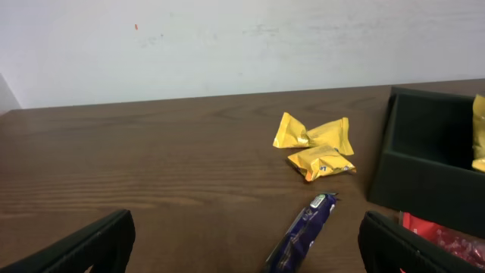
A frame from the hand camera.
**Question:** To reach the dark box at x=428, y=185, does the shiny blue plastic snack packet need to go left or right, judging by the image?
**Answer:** right

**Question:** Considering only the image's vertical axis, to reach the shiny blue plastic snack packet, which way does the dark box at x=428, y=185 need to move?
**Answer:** down

